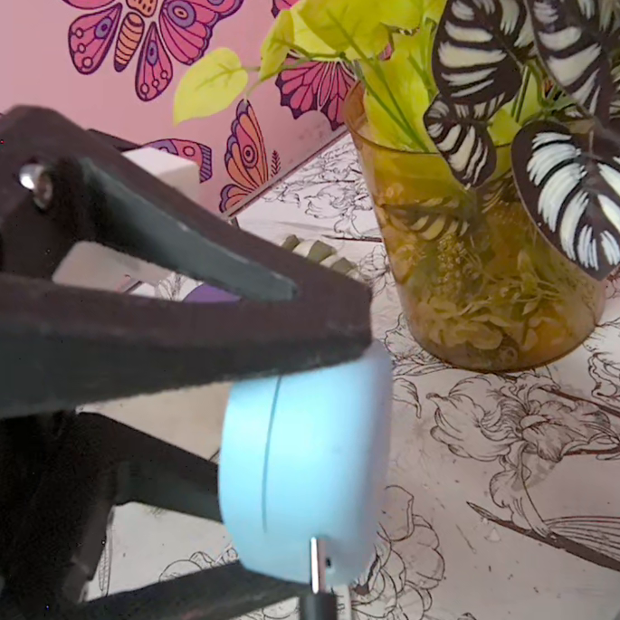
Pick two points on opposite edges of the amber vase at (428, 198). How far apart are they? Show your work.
Real size ≈ 20.7 cm
Endpoints: (352, 92), (546, 363)
Apparent size = √((546 - 352)² + (363 - 92)²) = 333 px
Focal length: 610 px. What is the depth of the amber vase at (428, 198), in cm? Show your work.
Distance = focal length · real size / apparent size = 610 · 20.7 / 333 = 37.9 cm
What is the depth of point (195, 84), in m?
0.298
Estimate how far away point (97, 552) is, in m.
0.152
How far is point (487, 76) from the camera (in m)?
0.233
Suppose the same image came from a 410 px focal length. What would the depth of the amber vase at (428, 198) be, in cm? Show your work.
Distance = focal length · real size / apparent size = 410 · 20.7 / 333 = 25.5 cm
